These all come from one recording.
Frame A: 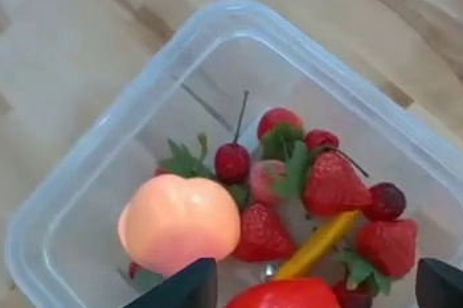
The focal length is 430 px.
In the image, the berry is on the right.
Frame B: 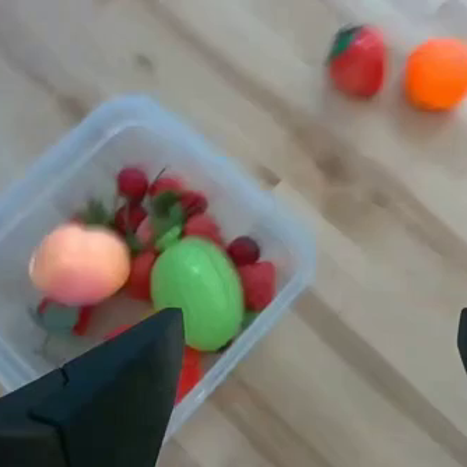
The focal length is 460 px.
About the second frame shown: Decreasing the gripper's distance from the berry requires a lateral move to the left.
